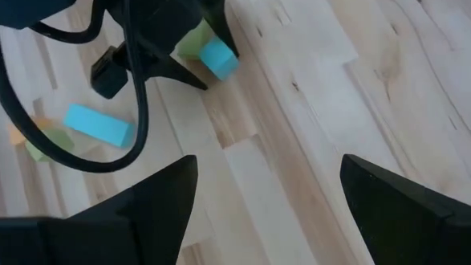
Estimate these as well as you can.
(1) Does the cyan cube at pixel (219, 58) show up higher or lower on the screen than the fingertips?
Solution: higher
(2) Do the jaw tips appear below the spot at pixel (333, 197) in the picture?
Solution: no
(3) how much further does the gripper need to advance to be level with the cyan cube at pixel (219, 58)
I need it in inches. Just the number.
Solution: 7
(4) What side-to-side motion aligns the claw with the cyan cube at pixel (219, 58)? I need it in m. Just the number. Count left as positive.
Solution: 0.04
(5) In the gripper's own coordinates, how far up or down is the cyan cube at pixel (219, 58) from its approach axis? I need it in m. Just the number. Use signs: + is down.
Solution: -0.02
